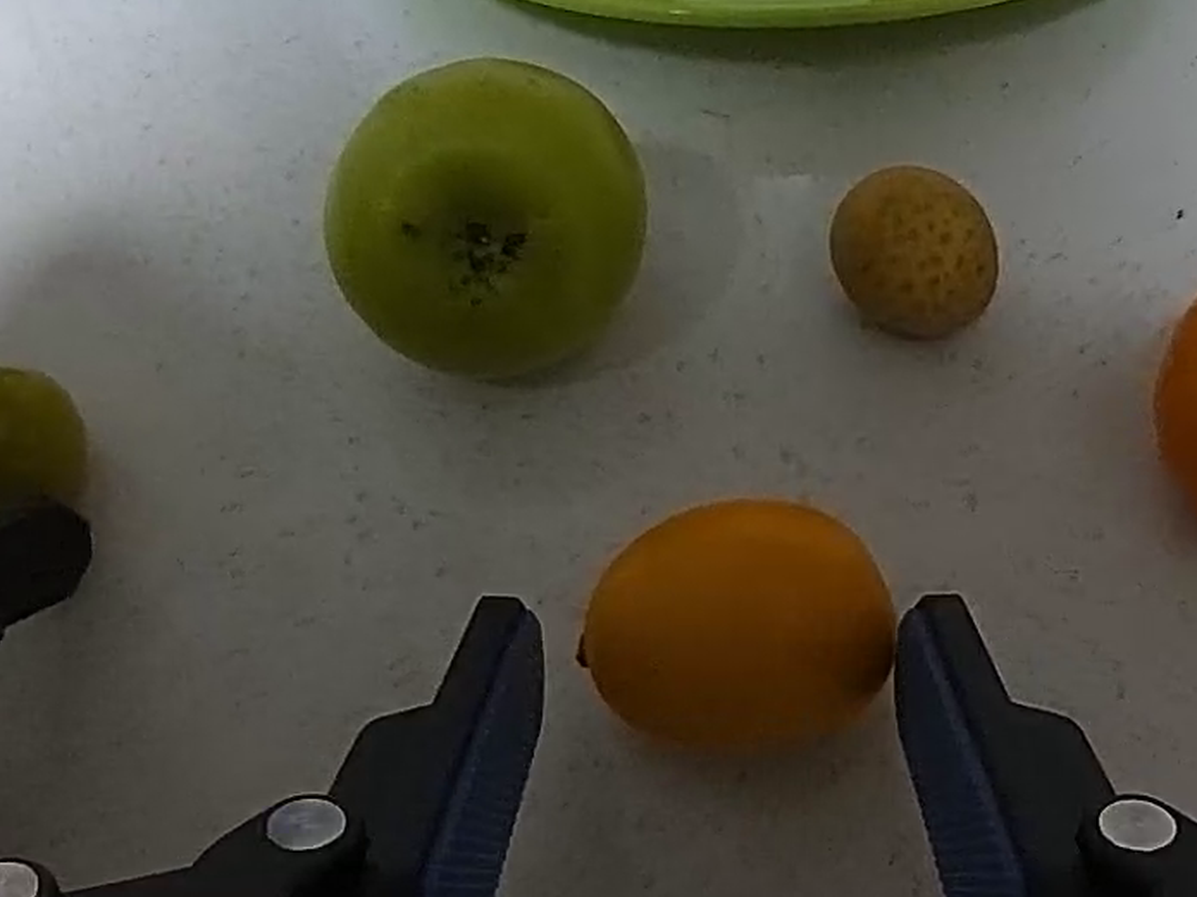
1. Suppose a hand passes sideways just in front of the lens, blocking the green apple earlier than the oval orange fruit located at (739,618). From which side, right or left, did it enter?
left
2. In a top-to-bottom list of what's in the photo, would the oval orange fruit located at (739,618) be placed ahead of the green apple?
no
3. If this photo were turned upside down, which would then appear lower in it: the oval orange fruit located at (739,618) or the brown fruit located at (911,250)?
the brown fruit
4. If someone pokes the right side of the oval orange fruit located at (739,618) from the camera's perspective, does it slide closer or farther with respect to the green apple?
closer
